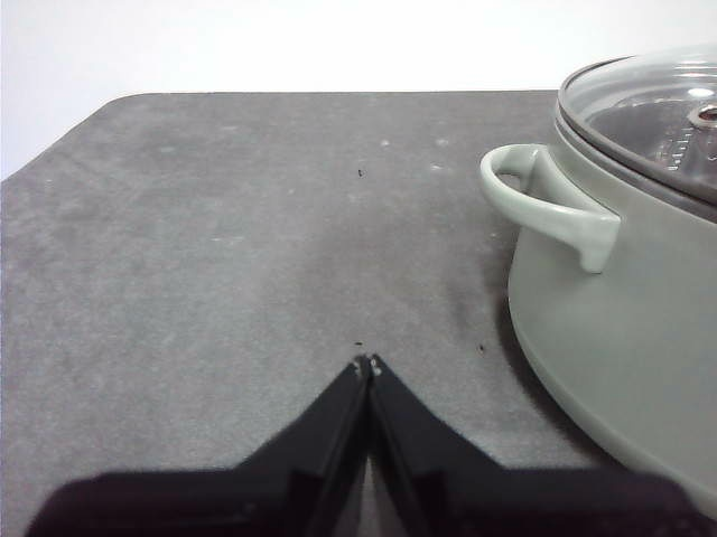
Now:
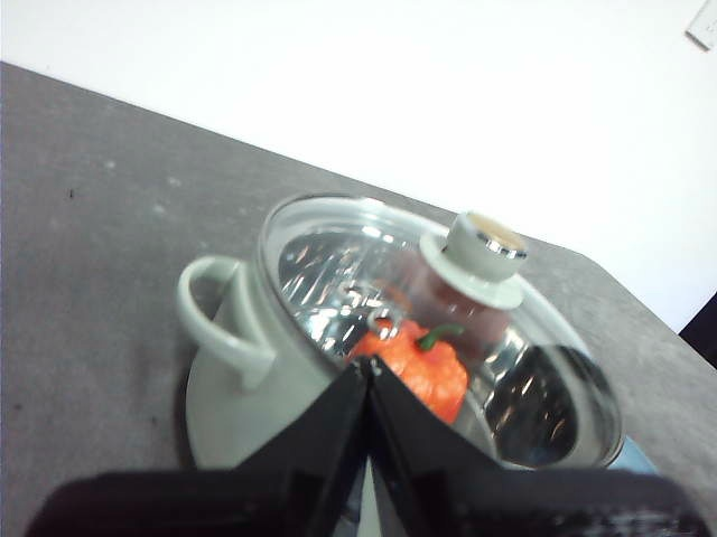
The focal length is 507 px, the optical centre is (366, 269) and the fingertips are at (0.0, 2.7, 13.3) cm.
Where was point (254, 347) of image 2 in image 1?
[588, 212]
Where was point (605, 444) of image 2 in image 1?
out of view
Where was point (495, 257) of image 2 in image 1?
out of view
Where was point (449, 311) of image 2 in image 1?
out of view
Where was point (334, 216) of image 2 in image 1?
[648, 84]
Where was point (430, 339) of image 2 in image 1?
out of view
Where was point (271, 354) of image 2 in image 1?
[614, 218]
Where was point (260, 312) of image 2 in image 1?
[583, 179]
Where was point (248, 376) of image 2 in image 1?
[588, 251]
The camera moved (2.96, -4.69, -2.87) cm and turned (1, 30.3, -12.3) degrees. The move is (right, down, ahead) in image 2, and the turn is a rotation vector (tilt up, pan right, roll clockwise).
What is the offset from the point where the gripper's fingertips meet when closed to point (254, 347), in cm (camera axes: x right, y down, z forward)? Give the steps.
Same point in image 1: (588, 212)
Lens distortion: small
Corrected for the turn = (588, 212) rotated by (-1, -30.3, 12.3) degrees = (314, 242)
Disparity in y = 242 − 347 = -105 px
Pixels from centre = 242 − 269 = -27 px
Depth = (focal length × move down − pixels from centre × move ahead) / disparity = (507 × (-4.69) − (-27) × (-2.87)) / (-105) = (-2377.83 − 77.49) / (-105) = -2455.32 / (-105) = 23.4 cm
Right of the camera = (x − centre x) × depth / focal length = (254 − 366) × 23.4 / 507 = -5.2 cm
Down from the camera = (y − centre y) × depth / focal length = (347 − 269) × 23.4 / 507 = 3.6 cm
Offset = (right, down, depth) − fingertips = (-5.2, 3.6, 23.4) − (0.0, 2.7, 13.3) = (-5.2, 0.9, 10.1) cm
Between the fingers? no
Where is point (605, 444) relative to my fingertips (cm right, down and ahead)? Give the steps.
Same point in image 1: out of view, so can't triangulate
Depth by eye ≈ 27.8 cm
Right of the camera = (x − centre x) × depth / focal length = (605 − 366) × 27.8 / 507 = 13.1 cm
Down from the camera = (y − centre y) × depth / focal length = (444 − 269) × 27.8 / 507 = 9.6 cm
Offset = (right, down, depth) − fingertips = (13.1, 9.6, 27.8) − (0.0, 2.7, 13.3) = (13.1, 6.9, 14.5) cm
Between the fingers? no
